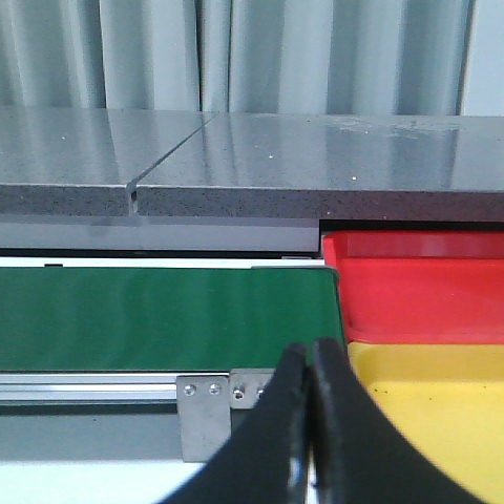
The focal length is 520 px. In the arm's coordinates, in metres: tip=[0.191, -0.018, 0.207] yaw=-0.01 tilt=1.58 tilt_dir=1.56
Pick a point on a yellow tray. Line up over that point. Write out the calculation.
Yellow tray: at (499, 420)
Where the gripper would land: below the picture
Offset right in the picture ≈ 0.127 m
Offset up in the picture ≈ 0.217 m
Picture right, in the arm's axes = (cos(yaw), sin(yaw)) = (cos(-0.01), sin(-0.01)) = (1.000, -0.010)
Picture up, in the arm's axes = (-sin(yaw), cos(yaw)) = (0.010, 1.000)
Move = offset right · picture right + offset up · picture up = 0.127 · (1.000, -0.010) + 0.217 · (0.010, 1.000) = (0.129, 0.216) m
Target = tip + move = (0.191, -0.018) + (0.129, 0.216) = (0.320, 0.198) m
Distance to move = √(0.129² + 0.216²) = 0.252 m
Lined up already (within 0.02 m)? 0.252 ≥ 0.02, so no
